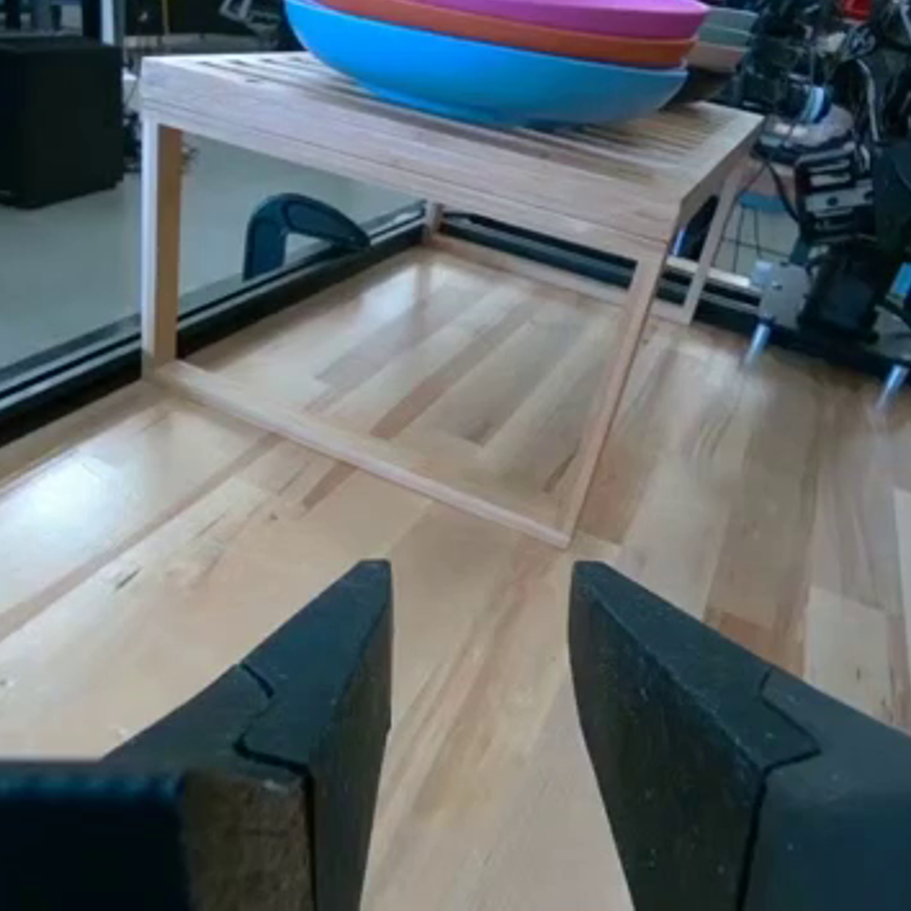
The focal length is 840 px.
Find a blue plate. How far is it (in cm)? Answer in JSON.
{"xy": [477, 83], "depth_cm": 33.6}
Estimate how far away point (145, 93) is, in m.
0.387
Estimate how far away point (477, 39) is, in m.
0.323
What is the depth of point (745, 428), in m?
0.547
